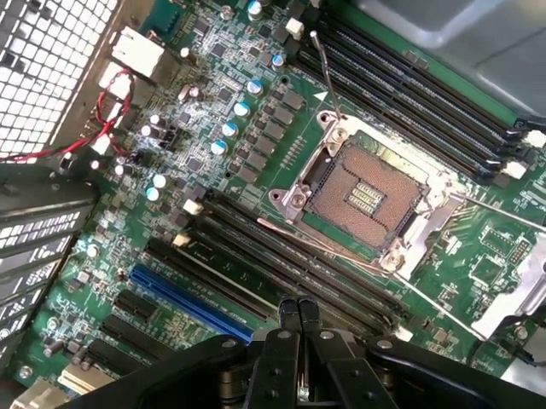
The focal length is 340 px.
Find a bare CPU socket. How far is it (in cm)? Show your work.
Pixel: (362, 195)
Edges: (325, 173), (405, 223)
Apparent size = sqrt((405 - 325)^2 + (223 - 173)^2) = 94 px
Actual size: about 5.9 cm
Depth = focal length * actual size / apparent size = 340 * 5.9 / 94 = 21.3 cm
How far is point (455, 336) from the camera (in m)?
0.217
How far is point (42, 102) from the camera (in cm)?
15.3
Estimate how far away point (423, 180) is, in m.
0.206
